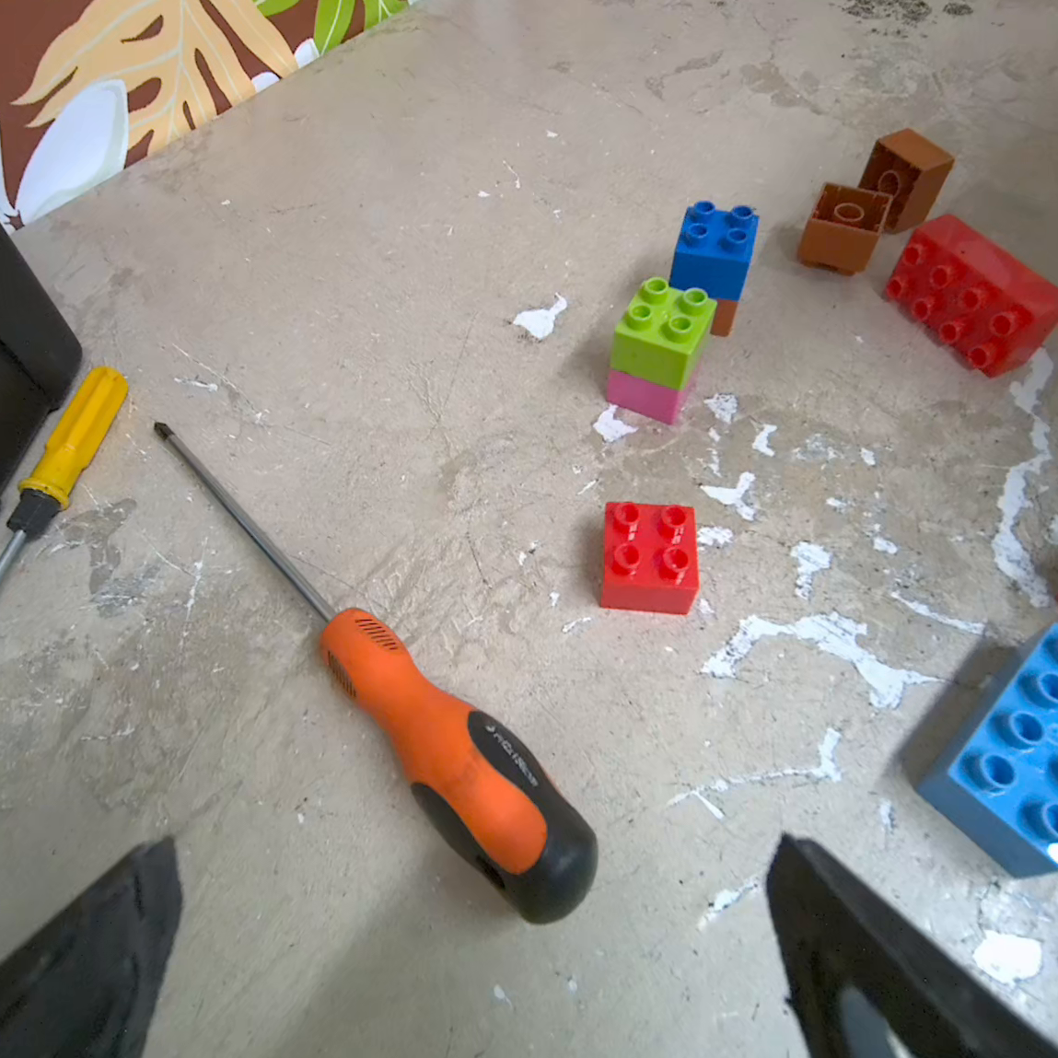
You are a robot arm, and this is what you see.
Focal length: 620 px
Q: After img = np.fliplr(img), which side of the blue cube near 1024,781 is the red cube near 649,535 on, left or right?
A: Right
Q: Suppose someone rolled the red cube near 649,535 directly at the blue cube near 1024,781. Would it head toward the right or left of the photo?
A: Right
